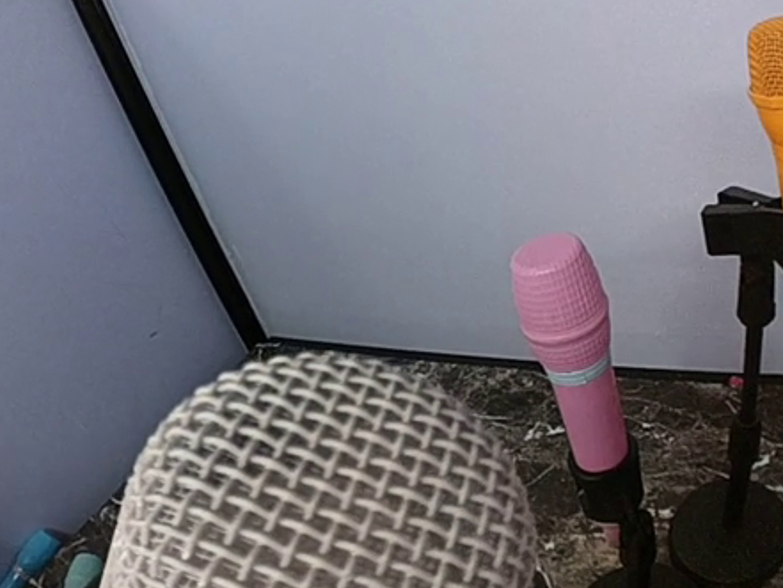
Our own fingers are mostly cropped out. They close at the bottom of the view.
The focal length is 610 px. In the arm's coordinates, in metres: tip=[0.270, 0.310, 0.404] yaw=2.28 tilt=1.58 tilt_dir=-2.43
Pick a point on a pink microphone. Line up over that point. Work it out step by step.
Pink microphone: pixel (560, 294)
Going straight down, the gripper lands at: (315, 568)
Error right in the picture ≈ 0.089 m
Error up in the picture ≈ 0.164 m
Picture right, in the arm's axes = (cos(yaw), sin(yaw)) = (cos(2.28), sin(2.28)) = (-0.651, 0.759)
Picture up, in the arm's axes = (-sin(yaw), cos(yaw)) = (-0.759, -0.651)
Move = error right × picture right + error up × picture up = 0.089 × (-0.651, 0.759) + 0.164 × (-0.759, -0.651) = (-0.182, -0.039) m
Target = tip + move = (0.270, 0.310) + (-0.182, -0.039) = (0.088, 0.271) m
Length of the move = √((-0.182)² + (-0.039)²) = 0.186 m
Already lined up (within 0.02 m)? 0.186 ≥ 0.02, so no
